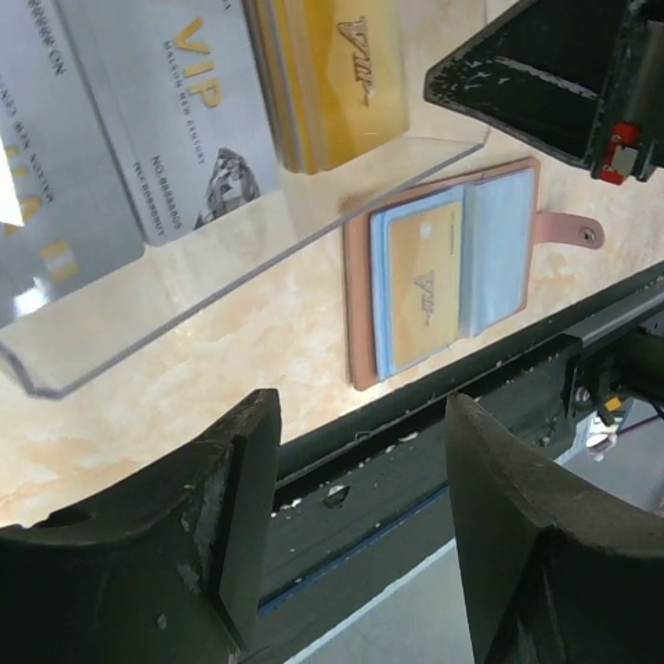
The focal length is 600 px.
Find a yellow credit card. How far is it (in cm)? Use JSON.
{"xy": [428, 234], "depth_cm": 32.3}
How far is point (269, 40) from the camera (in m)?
0.22
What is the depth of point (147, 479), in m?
0.09
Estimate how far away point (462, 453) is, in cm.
11.5
